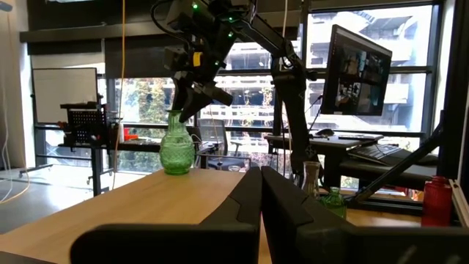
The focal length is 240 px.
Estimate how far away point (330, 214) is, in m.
0.063
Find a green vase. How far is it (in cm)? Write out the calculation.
Position in the image: (178, 150)
Edges: (161, 142), (193, 142)
Span in pixels = 193 - 161 = 32 px
Actual span ≈ 6.4 cm
Depth = focal length * actual span / span in pixels = 240 * 6.4 / 32 = 48.0 cm
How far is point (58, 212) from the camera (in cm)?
30.2
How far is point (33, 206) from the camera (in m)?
2.654
